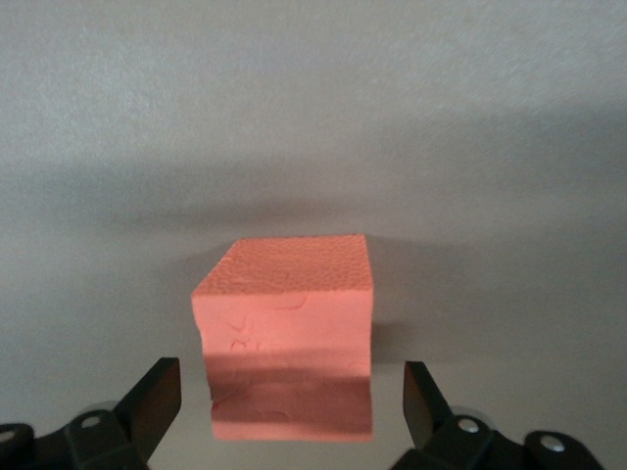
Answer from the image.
The real-world length of the orange block comes to approximately 8.0 centimeters.
The orange block has a width of 5.5 centimeters.
